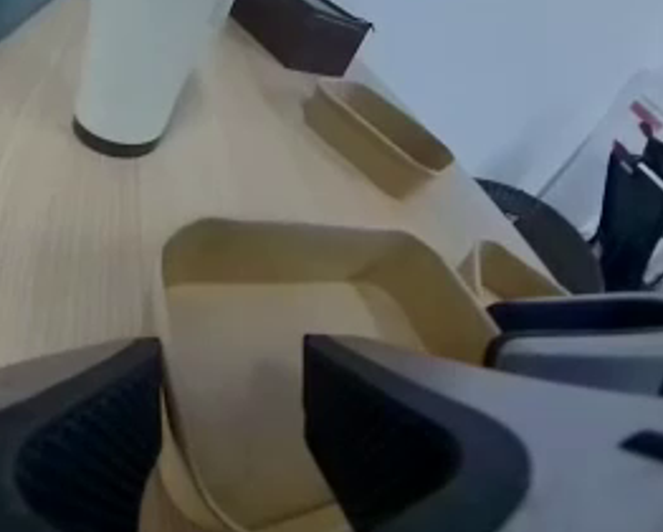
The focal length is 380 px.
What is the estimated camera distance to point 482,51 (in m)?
1.082

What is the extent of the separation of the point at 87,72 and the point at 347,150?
10.48 inches

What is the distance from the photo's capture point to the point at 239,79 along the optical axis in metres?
0.386

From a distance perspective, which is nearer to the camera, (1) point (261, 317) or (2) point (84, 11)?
(1) point (261, 317)

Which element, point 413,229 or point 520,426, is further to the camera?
point 413,229

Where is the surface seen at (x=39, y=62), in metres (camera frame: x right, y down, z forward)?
(-0.244, -0.161, 0.224)

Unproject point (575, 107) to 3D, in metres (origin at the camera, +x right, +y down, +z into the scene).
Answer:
(1.128, -0.621, 1.547)

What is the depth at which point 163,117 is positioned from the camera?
0.742 ft

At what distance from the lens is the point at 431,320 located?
18.9cm

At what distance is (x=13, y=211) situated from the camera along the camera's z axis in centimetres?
15.7

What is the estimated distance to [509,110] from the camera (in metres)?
1.370

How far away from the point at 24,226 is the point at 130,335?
0.268 ft

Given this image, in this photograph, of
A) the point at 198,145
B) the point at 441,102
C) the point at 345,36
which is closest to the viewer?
the point at 198,145

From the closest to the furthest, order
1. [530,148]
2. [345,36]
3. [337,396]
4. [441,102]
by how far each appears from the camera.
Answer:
[337,396] → [345,36] → [441,102] → [530,148]

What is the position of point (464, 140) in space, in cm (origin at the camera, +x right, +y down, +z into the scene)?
(51.4, -44.3, 139.4)

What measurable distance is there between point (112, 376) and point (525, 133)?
1.782 metres

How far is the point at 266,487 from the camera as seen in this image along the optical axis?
0.148 metres

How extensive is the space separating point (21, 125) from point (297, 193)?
217 millimetres

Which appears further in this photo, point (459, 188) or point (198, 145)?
point (459, 188)

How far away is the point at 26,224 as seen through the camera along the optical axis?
0.521 ft

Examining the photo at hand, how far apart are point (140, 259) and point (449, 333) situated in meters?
0.160

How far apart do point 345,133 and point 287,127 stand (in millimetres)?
60

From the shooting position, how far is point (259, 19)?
493 millimetres
